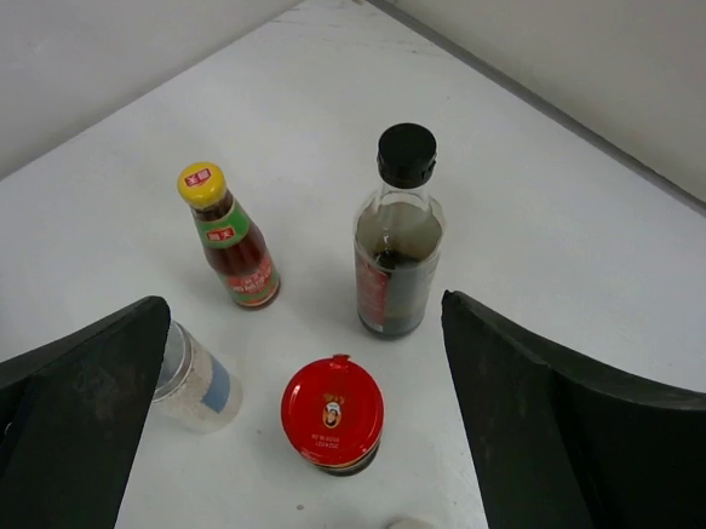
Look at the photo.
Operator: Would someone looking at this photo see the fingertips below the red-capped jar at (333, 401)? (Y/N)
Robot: N
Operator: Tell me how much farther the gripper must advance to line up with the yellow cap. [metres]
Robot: 0.163 m
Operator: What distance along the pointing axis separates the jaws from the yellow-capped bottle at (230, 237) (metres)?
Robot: 0.161 m
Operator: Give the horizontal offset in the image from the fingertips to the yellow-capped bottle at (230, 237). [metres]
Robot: 0.064 m to the left
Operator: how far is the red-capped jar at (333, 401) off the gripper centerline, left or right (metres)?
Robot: 0.013 m to the right
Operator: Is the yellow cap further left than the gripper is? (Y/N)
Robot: Y
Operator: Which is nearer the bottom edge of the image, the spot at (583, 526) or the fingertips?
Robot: the spot at (583, 526)
